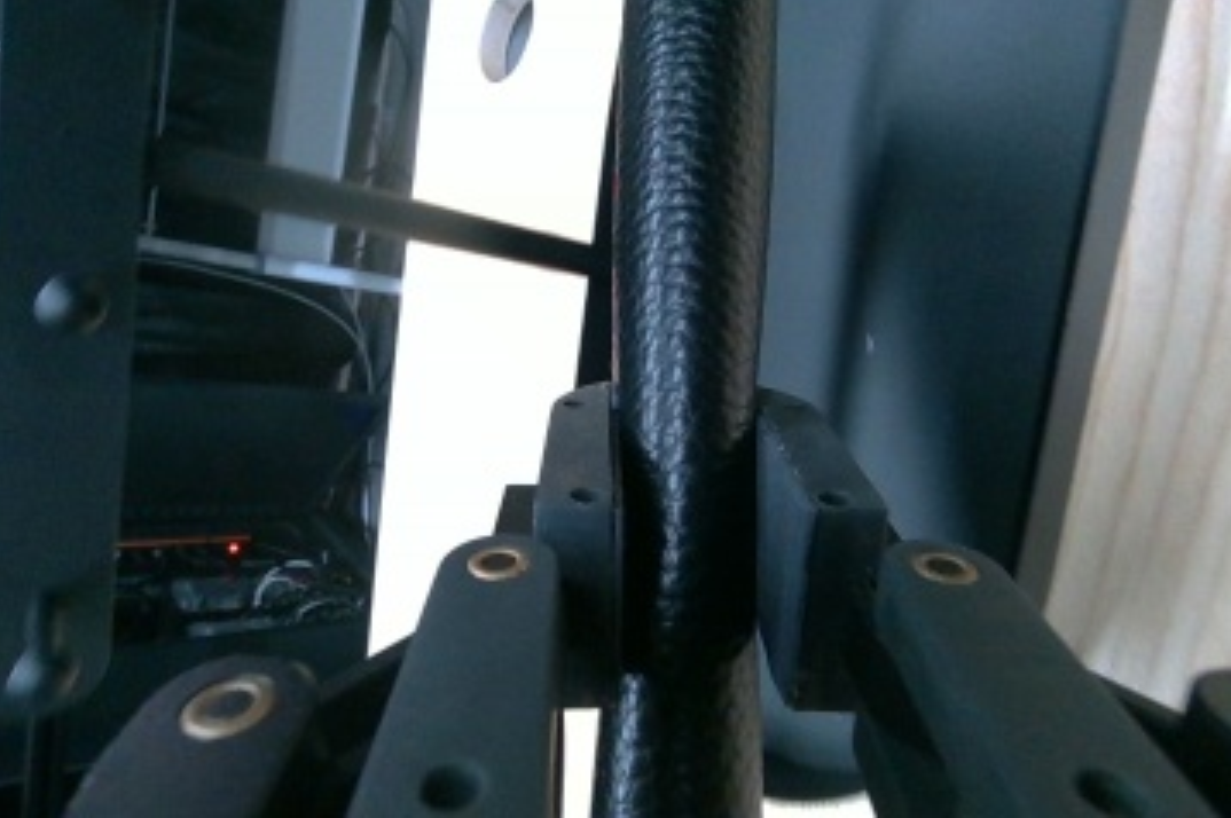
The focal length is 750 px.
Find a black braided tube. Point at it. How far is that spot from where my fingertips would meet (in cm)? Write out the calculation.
Where the fingertips would meet: pixel (669, 455), depth ≈ 11.4 cm
Black braided tube: pixel (679, 768), depth ≈ 8.7 cm
Ahead = object depth − fingertip depth = 8.7 − 11.4 = -2.7 cm
Right of the fingertips ≈ -0.1 cm
Down from the fingertips ≈ 3.5 cm
Total distance = √(ahead² + right² + down²) = √((-2.7)² + (-0.1)² + 3.5²) = 4.4 cm
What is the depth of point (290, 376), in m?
1.509
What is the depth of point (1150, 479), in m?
0.167
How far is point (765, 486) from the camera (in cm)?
9.2
